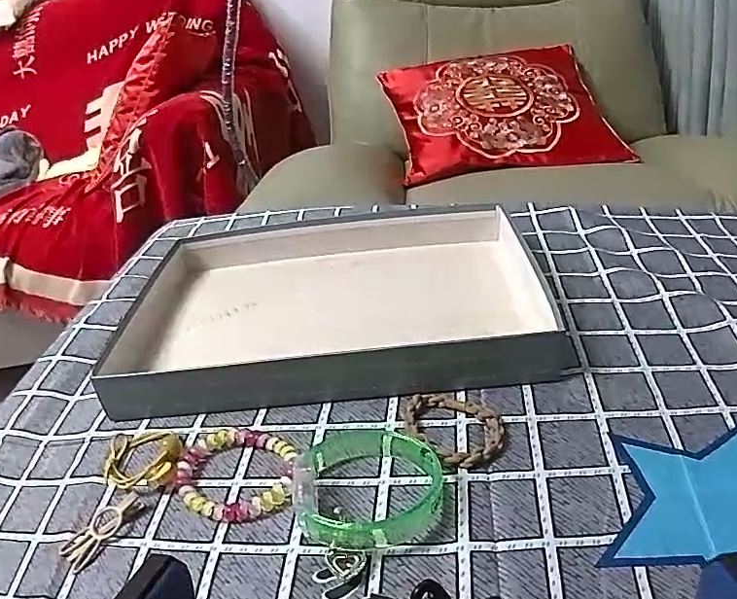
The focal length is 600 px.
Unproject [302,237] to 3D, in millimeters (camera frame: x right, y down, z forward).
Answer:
(-57, -54, 519)

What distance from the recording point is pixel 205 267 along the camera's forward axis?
531 mm

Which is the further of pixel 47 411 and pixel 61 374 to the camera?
pixel 61 374

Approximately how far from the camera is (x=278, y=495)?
0.279 m

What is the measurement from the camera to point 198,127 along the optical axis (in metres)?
1.005

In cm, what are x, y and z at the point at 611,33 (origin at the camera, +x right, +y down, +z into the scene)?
(54.2, -65.0, 123.4)

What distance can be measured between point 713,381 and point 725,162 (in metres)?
0.765

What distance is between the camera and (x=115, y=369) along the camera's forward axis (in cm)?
37.3

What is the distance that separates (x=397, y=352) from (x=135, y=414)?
171mm

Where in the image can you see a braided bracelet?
[457, 428]

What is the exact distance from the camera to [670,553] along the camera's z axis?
0.222 meters

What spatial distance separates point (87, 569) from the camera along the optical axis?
0.834ft

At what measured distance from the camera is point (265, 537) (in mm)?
264

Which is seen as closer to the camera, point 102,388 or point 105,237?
point 102,388

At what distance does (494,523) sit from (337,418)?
115 mm

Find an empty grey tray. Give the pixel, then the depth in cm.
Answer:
(353, 374), 33.7 cm

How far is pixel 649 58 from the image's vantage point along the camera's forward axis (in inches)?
49.59

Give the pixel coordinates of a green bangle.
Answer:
(372,488)

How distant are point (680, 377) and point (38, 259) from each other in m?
1.153
